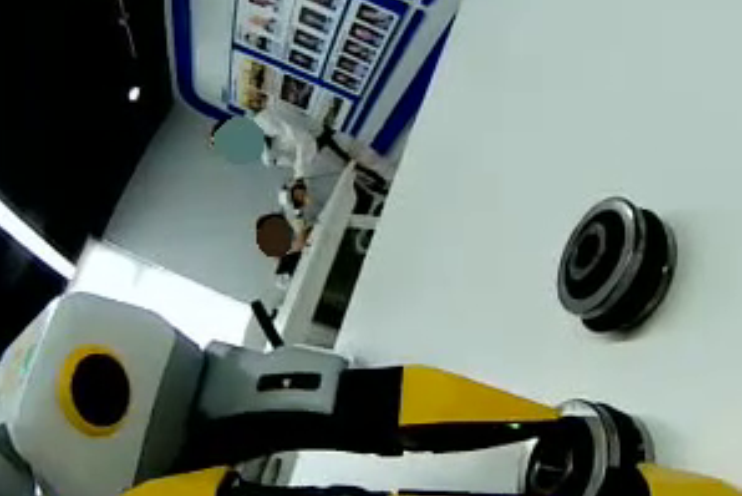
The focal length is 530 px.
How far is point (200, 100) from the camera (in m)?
4.244
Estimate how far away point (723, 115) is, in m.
0.155
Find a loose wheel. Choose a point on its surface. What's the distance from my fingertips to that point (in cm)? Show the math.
Where the fingertips would meet: at (449, 469), depth ≈ 12.5 cm
Loose wheel: at (616, 265), depth ≈ 15.4 cm
Ahead = object depth − fingertip depth = 15.4 − 12.5 = 2.9 cm
Right of the fingertips ≈ 5.2 cm
Down from the fingertips ≈ -5.1 cm
Straight-line distance = √(ahead² + right² + down²) = √(2.9² + 5.2² + (-5.1)²) = 7.8 cm
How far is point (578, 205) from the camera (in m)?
0.230
